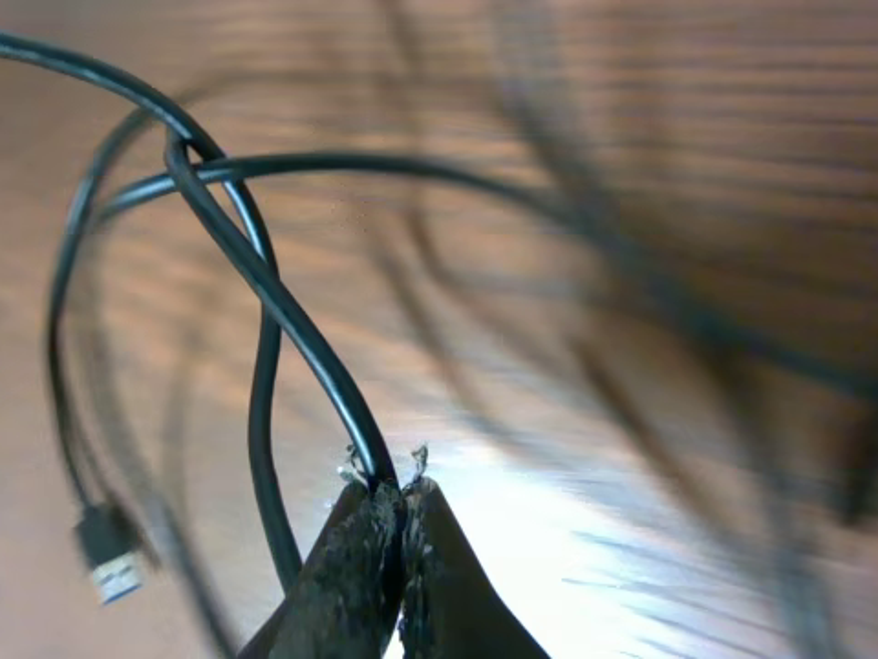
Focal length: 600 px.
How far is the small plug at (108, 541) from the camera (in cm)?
21.5
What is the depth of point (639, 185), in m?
0.138
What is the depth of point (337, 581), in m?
0.064
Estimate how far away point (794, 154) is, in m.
0.123
